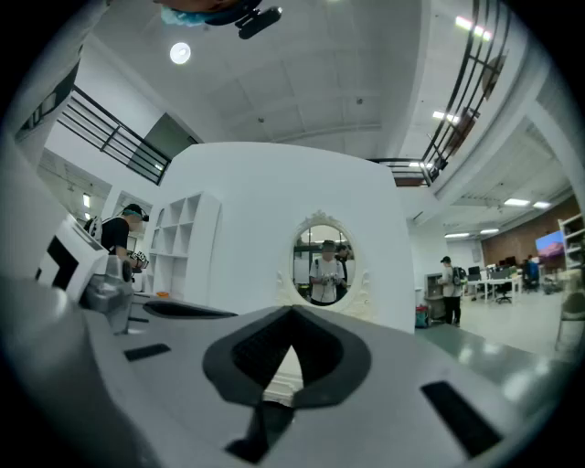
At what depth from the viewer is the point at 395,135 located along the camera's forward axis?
3.003m

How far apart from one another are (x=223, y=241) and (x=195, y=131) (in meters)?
4.308

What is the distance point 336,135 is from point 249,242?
4.829 m

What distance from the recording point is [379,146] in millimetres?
3901

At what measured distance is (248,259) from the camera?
1.068 meters

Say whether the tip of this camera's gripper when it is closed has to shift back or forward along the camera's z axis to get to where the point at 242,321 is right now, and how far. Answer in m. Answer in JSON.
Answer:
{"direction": "back", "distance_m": 0.032}

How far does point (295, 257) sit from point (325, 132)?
4.772 meters

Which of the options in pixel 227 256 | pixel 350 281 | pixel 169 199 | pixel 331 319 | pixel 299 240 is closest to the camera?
pixel 331 319

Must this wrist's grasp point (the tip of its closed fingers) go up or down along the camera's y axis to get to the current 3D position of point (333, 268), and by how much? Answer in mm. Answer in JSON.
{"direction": "down", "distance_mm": 166}

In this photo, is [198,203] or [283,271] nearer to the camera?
[283,271]

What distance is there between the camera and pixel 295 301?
86.7 cm

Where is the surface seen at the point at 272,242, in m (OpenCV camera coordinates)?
(-0.166, 0.050, 1.046)

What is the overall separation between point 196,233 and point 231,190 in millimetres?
565

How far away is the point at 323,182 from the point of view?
1073 mm

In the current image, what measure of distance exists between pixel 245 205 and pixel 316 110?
421.0 centimetres

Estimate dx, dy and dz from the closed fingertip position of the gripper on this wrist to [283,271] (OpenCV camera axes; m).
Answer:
(-0.068, 0.192, 0.843)

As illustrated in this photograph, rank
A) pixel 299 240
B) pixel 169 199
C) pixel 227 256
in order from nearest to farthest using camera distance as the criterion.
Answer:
pixel 299 240
pixel 227 256
pixel 169 199

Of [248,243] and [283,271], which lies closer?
[283,271]

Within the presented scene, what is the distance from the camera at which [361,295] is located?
765mm

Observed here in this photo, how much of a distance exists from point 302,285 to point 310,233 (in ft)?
1.231

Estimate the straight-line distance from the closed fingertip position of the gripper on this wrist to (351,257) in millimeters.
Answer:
869

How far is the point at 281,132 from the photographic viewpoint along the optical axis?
13.286ft

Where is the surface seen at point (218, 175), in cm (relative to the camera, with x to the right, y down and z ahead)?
(-93.4, -74.8, 147.9)

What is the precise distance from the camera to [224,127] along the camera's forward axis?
12.404 ft

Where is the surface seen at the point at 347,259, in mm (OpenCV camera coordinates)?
(358, 155, 888)

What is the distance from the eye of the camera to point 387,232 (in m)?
0.857

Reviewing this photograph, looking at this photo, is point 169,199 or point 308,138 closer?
point 169,199
